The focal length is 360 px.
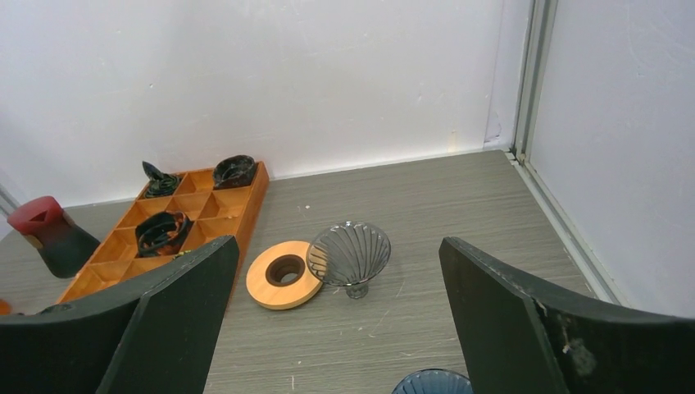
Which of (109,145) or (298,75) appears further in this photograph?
(109,145)

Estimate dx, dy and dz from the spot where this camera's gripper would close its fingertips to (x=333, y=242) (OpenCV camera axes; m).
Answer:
(-0.011, 0.039, 0.346)

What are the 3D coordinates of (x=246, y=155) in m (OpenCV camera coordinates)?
(-0.209, -0.099, 0.765)

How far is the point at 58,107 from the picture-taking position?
2.319 feet

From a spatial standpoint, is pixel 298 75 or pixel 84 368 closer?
pixel 84 368

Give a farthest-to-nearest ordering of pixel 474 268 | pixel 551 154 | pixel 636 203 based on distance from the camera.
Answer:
pixel 551 154
pixel 636 203
pixel 474 268

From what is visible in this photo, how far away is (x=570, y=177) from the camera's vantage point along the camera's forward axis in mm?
570

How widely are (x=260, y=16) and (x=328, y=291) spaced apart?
1.539ft

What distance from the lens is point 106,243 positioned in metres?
0.624

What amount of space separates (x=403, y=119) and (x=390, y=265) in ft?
1.046

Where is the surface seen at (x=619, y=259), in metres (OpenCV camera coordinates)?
(0.371, 0.078, 0.471)

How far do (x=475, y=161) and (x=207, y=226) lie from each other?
521 millimetres

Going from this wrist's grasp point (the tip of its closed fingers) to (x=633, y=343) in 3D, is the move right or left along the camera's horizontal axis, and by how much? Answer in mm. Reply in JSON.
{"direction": "right", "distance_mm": 46}

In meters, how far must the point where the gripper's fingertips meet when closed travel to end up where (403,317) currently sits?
0.349

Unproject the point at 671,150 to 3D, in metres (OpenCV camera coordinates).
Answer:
(0.346, -0.054, 0.369)

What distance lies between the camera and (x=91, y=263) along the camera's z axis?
1.931 ft

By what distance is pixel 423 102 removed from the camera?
0.687 metres

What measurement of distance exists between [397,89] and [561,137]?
0.295 meters

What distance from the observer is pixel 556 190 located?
24.32 inches

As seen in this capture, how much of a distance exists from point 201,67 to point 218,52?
47 millimetres

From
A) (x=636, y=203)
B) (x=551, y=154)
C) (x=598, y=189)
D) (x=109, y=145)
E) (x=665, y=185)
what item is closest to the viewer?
(x=665, y=185)

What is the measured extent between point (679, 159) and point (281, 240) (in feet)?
1.746

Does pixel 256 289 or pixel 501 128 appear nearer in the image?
pixel 256 289

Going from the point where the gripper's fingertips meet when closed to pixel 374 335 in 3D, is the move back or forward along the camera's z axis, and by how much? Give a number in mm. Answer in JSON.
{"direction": "forward", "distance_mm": 300}

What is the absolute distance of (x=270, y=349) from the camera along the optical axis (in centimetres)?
46.0

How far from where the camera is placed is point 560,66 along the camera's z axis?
0.559 m

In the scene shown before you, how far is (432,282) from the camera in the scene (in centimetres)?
49.5
